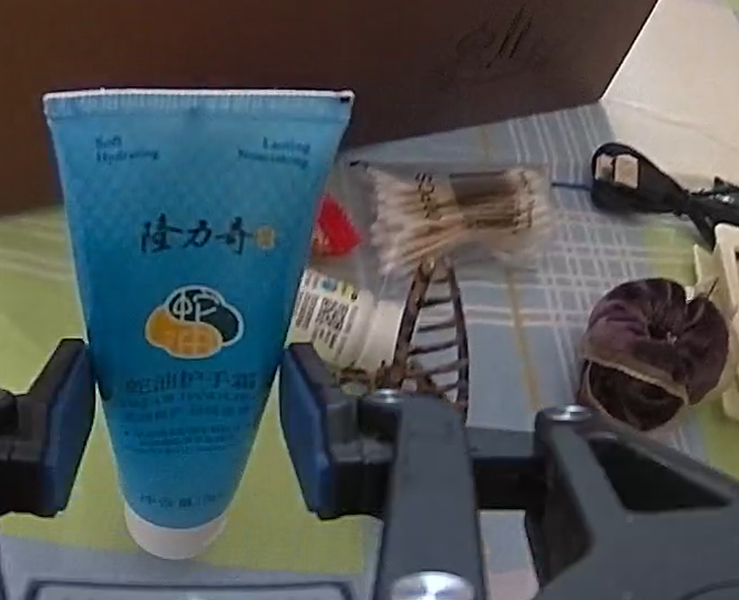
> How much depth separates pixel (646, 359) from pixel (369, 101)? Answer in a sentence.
Pixel (369, 101) is farther by 2 inches.
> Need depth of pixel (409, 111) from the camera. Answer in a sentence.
It's 14 inches away.
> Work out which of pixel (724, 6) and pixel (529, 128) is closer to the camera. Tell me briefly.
Closer: pixel (529, 128)
